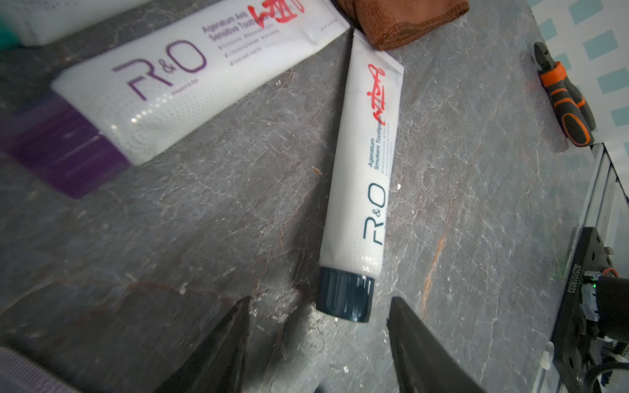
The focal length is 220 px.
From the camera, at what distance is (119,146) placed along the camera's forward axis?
0.071m

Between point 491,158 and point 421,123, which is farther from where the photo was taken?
point 491,158

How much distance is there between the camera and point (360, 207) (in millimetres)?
117

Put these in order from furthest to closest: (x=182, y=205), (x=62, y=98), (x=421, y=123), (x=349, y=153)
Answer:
(x=421, y=123), (x=349, y=153), (x=182, y=205), (x=62, y=98)

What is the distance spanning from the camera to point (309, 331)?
0.376 feet

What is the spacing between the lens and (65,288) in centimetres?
7.9

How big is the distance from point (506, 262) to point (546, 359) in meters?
0.096

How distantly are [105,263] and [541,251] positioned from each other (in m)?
0.362

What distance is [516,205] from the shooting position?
0.228 metres

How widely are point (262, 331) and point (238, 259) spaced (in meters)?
0.034

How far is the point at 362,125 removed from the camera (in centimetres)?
13.0

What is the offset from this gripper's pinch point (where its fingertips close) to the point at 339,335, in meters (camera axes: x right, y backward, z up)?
(0.013, -0.026, -0.024)

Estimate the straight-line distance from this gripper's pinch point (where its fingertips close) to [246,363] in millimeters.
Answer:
40

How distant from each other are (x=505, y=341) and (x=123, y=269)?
10.68 inches

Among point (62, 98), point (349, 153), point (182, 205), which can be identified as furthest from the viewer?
point (349, 153)

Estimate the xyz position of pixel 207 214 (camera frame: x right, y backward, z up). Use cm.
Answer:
(-5.0, -10.2, -1.0)

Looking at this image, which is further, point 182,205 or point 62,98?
point 182,205

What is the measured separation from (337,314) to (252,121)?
0.332 feet

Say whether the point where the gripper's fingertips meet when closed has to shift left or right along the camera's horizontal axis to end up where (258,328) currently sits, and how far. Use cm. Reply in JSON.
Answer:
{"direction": "left", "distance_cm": 2.8}

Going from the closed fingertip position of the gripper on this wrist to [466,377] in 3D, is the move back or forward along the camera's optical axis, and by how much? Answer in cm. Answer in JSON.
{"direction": "back", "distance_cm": 3.6}

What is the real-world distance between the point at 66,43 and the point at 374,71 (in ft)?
0.504

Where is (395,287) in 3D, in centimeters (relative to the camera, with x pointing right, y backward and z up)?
(5.2, -14.4, -5.9)

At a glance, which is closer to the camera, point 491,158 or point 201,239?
point 201,239

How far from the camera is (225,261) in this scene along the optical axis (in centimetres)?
10.3

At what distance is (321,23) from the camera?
0.135 meters

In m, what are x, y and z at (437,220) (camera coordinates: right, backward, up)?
(0.094, -0.171, -0.021)

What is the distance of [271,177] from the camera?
4.64 inches
